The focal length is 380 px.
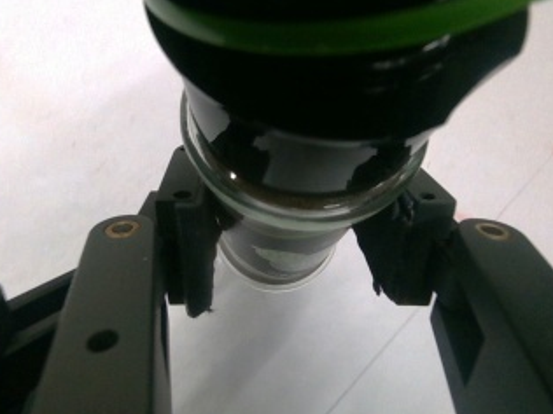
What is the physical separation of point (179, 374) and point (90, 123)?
122mm

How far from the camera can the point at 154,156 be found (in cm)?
17.6

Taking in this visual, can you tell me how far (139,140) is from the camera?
178 millimetres

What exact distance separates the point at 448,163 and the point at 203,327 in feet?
0.48

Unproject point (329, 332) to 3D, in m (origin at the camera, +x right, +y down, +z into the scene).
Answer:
(0.022, 0.051, 0.156)

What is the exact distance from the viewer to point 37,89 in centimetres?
18.0

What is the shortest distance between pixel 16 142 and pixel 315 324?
0.16 meters

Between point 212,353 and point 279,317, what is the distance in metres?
0.03

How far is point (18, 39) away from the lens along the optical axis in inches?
7.46

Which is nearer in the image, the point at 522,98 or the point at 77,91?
the point at 77,91

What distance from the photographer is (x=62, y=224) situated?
156 mm

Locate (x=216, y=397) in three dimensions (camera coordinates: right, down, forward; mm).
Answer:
(-23, 71, 140)

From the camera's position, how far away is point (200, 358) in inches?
5.67

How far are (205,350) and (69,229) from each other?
7.6 cm

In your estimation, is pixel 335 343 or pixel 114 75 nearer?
pixel 335 343

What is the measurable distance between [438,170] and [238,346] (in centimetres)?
13.1

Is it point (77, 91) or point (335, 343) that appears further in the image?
point (77, 91)

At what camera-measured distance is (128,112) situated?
18.3 cm

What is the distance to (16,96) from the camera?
177mm

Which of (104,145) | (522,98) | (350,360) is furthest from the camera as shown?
(522,98)

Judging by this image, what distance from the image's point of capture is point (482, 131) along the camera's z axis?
0.21m

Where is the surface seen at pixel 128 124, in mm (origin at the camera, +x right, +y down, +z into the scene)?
(-72, -40, 180)

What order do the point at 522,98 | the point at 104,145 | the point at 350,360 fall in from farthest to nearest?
1. the point at 522,98
2. the point at 104,145
3. the point at 350,360
